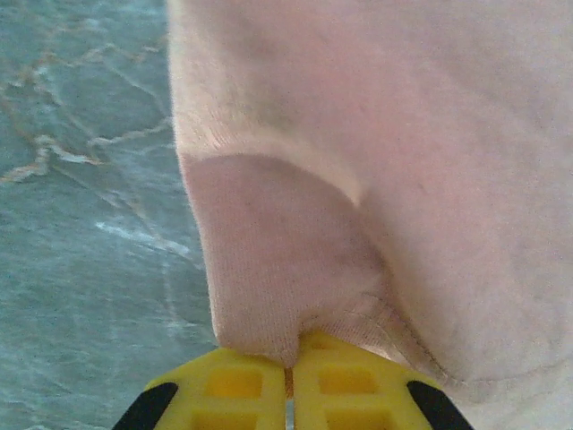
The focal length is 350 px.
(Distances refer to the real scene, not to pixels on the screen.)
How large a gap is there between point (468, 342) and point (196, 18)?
0.316 ft

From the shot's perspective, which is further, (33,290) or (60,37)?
(33,290)

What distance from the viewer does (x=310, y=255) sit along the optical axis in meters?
0.08

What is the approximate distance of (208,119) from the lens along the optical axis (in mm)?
72

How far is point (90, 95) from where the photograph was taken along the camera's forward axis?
0.244 ft

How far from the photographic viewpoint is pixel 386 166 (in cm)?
7.5

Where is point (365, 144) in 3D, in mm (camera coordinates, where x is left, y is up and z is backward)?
(-16, 14, -73)

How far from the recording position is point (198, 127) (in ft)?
0.24

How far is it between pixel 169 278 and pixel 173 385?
3.1 centimetres

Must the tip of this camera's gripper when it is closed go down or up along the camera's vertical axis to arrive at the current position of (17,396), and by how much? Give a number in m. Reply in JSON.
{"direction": "down", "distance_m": 0.021}

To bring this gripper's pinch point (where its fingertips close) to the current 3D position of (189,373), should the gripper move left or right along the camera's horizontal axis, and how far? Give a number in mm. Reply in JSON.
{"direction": "left", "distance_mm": 20}

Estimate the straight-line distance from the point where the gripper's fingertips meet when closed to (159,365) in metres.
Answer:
0.04

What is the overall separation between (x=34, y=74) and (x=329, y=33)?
6.2 centimetres

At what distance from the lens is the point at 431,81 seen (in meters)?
0.07

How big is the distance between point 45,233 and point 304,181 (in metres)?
0.07

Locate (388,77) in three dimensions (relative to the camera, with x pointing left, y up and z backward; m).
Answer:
(-0.020, 0.027, -0.070)

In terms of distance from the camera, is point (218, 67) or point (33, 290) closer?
point (218, 67)

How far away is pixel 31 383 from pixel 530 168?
146 millimetres

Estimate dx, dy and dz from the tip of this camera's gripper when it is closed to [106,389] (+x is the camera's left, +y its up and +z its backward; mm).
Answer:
(55, -18, -10)

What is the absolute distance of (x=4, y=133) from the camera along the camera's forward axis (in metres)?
0.08

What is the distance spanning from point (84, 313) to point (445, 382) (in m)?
0.10

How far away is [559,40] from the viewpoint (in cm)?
6.7

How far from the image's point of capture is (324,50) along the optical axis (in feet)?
0.22

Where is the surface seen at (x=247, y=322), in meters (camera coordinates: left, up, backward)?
(0.009, -0.024, -0.074)
